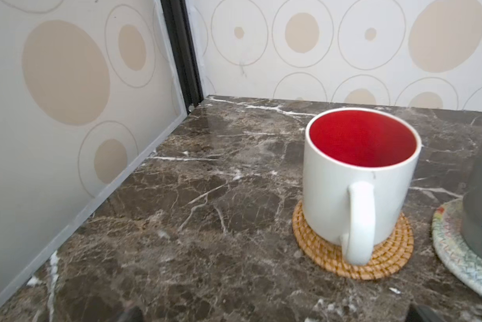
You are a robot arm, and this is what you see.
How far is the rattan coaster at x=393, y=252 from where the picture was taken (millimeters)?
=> It's 219 millimeters away.
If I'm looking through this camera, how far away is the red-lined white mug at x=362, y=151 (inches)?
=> It's 9.7 inches away.
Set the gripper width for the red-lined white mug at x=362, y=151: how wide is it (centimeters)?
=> Close to 7.6 centimeters.
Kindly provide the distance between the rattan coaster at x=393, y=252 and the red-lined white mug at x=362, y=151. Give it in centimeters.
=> About 8.5 centimeters.
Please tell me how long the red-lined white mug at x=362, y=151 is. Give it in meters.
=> 0.112 meters end to end.
